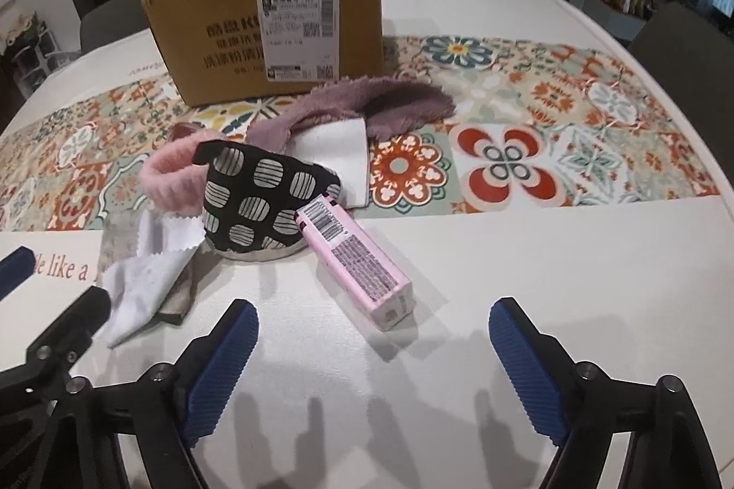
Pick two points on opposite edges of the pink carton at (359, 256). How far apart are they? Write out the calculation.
Physical size ≈ 2.6 cm
Endpoints: (334, 277), (376, 244)
Apparent size = √((376 - 334)² + (277 - 244)²) = 53 px
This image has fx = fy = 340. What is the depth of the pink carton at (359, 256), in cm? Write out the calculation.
Depth = focal length · physical size / apparent size = 340 · 2.6 / 53 = 16.7 cm
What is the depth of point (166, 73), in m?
0.411
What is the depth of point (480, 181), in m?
0.250
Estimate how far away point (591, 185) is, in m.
0.243
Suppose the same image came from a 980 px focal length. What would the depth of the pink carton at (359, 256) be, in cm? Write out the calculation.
Depth = focal length · physical size / apparent size = 980 · 2.6 / 53 = 48.1 cm
